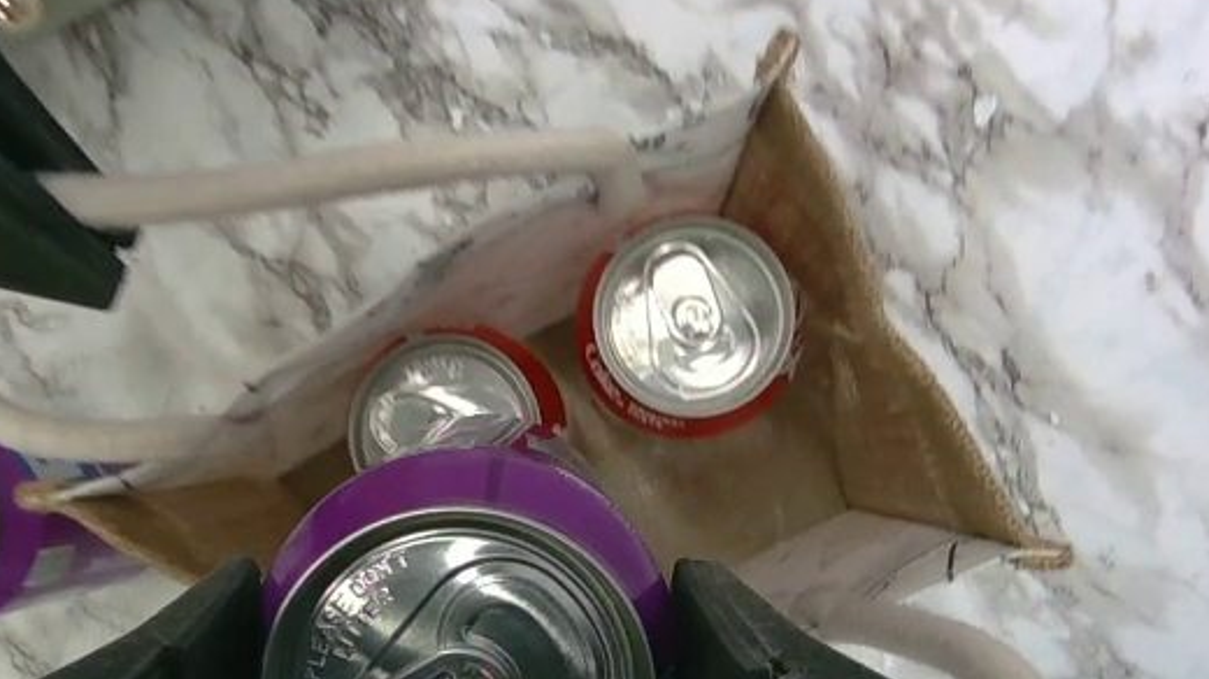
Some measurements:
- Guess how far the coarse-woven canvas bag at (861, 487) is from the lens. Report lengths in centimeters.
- 31.2 cm or so.
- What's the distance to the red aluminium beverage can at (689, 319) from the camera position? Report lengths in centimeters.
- 24.7 cm.
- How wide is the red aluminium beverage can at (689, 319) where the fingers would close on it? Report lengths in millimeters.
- Close to 59 mm.
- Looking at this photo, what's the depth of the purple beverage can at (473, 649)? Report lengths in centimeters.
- Close to 12.2 cm.
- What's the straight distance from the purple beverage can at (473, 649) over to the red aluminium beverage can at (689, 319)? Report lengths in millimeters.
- About 149 mm apart.
